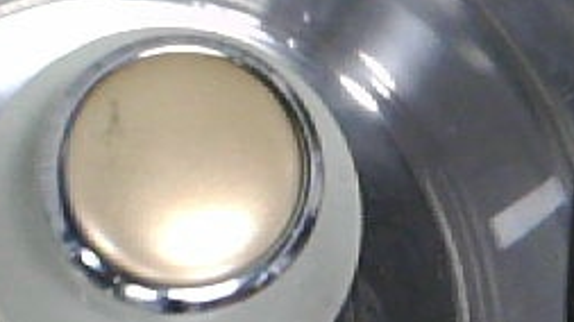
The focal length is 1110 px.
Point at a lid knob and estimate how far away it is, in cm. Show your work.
Pixel: (184, 173)
Opposite edges: (64, 166), (307, 166)
Size in pixels = 307 - 64 = 243 px
True size ≈ 3.9 cm
Distance = focal length * true size / size in pixels = 1110 * 3.9 / 243 = 17.8 cm
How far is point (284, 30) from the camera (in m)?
0.307
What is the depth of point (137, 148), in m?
0.175
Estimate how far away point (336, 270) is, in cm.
19.9
